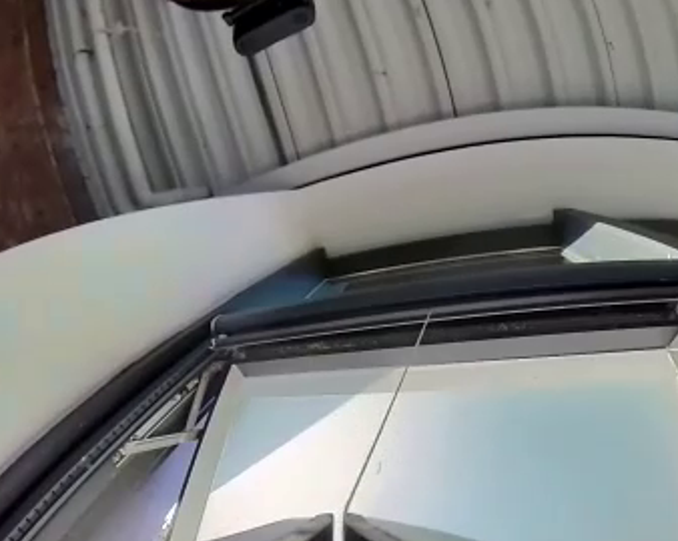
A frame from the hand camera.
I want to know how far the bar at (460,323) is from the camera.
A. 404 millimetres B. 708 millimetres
A.
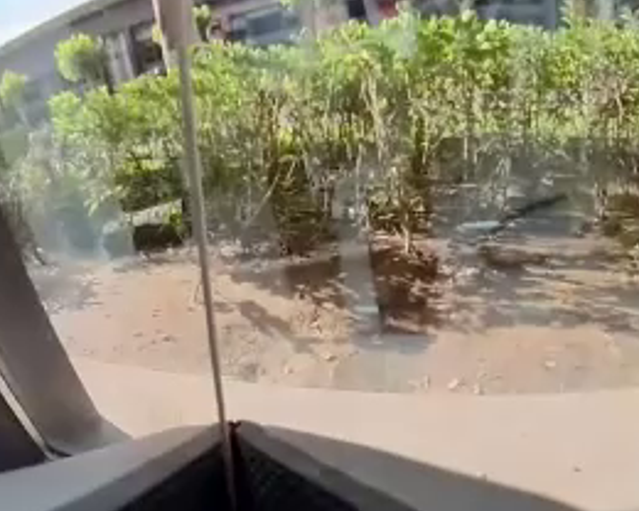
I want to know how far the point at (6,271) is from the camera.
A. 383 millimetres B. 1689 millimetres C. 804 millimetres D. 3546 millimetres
A.
